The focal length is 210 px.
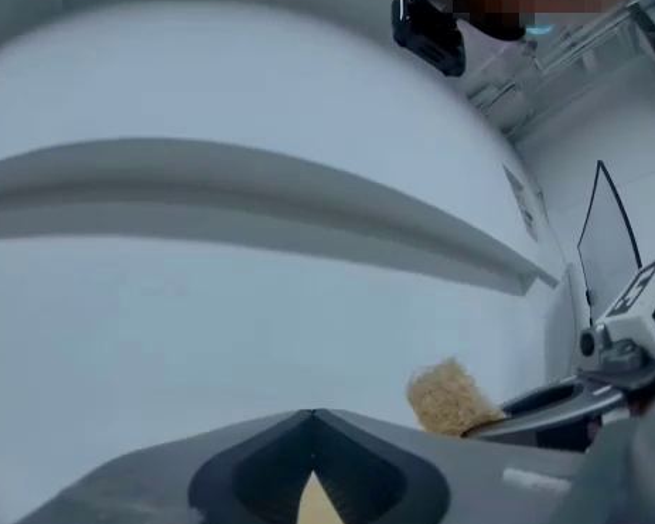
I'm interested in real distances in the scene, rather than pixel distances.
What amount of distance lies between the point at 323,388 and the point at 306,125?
0.623 m

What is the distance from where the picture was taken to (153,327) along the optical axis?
33.2 centimetres

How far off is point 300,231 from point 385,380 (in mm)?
453

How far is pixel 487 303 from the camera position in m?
0.830

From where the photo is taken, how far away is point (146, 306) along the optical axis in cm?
33.8

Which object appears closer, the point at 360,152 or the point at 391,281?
the point at 360,152

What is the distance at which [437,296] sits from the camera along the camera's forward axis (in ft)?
2.273

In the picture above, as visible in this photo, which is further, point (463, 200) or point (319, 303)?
point (463, 200)

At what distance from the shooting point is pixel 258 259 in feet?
1.546

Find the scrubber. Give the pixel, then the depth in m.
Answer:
[454,398], 0.115 m

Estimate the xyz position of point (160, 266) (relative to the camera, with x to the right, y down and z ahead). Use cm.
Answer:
(-34.9, -0.1, 37.5)

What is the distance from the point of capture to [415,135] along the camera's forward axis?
69.5 centimetres

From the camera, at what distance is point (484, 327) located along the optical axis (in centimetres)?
77.4

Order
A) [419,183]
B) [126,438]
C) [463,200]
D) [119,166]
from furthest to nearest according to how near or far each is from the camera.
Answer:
1. [463,200]
2. [419,183]
3. [119,166]
4. [126,438]

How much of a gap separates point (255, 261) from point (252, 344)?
7.36 inches

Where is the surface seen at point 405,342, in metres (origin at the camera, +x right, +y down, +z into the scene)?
(0.231, 0.226, 0.581)

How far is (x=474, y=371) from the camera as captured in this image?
0.675 m

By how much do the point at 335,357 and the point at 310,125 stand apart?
22.12 inches
